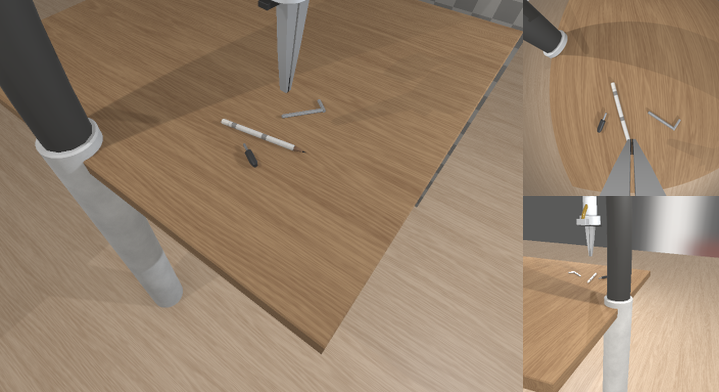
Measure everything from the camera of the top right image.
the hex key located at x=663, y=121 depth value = 195 millimeters
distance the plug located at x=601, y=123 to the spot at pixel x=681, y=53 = 248 millimeters
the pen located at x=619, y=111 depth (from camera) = 204 millimeters
